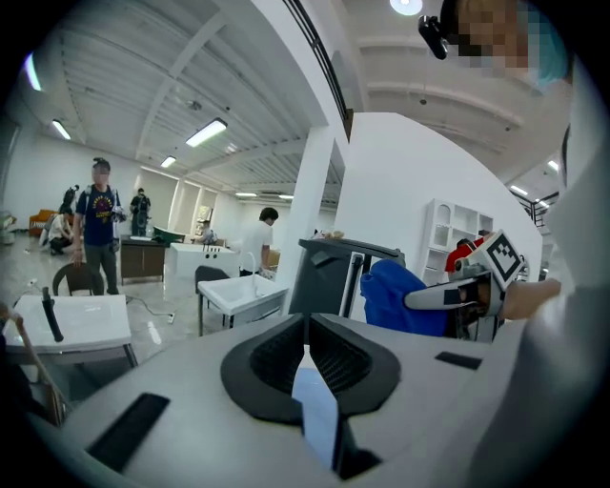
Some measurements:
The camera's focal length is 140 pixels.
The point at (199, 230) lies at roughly 4.721 m from the camera.
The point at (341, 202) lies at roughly 2.243 m from the camera.
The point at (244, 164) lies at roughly 3.326 m from the camera.
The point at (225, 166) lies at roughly 3.529 m from the camera.
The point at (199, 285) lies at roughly 0.969 m from the camera.
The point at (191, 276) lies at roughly 2.504 m from the camera.
